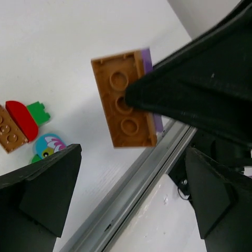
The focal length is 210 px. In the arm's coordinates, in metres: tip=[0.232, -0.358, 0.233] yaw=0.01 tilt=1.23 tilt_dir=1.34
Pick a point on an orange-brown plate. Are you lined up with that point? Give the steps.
Orange-brown plate: pixel (122, 103)
Spot straight below the gripper: (131, 151)
Error right in the picture ≈ -0.016 m
Error up in the picture ≈ 0.029 m
Picture right, in the arm's axes = (cos(yaw), sin(yaw)) = (cos(0.01), sin(0.01)) = (1.000, 0.010)
Picture up, in the arm's axes = (-sin(yaw), cos(yaw)) = (-0.010, 1.000)
Move = error right × picture right + error up × picture up = -0.016 × (1.000, 0.010) + 0.029 × (-0.010, 1.000) = (-0.016, 0.029) m
Target = tip + move = (0.232, -0.358) + (-0.016, 0.029) = (0.216, -0.329) m
Distance to move = √((-0.016)² + 0.029²) = 0.033 m
Lined up (within 0.02 m)? 0.033 ≥ 0.02, so no
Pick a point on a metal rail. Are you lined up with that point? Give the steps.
Metal rail: pixel (130, 189)
Spot straight below the gripper: (131, 151)
Error right in the picture ≈ 0.142 m
Error up in the picture ≈ -0.030 m
Picture right, in the arm's axes = (cos(yaw), sin(yaw)) = (cos(0.01), sin(0.01)) = (1.000, 0.010)
Picture up, in the arm's axes = (-sin(yaw), cos(yaw)) = (-0.010, 1.000)
Move = error right × picture right + error up × picture up = 0.142 × (1.000, 0.010) + (-0.030) × (-0.010, 1.000) = (0.142, -0.029) m
Target = tip + move = (0.232, -0.358) + (0.142, -0.029) = (0.374, -0.387) m
Distance to move = √(0.142² + (-0.029)²) = 0.145 m
Lined up (within 0.02 m)? 0.145 ≥ 0.02, so no
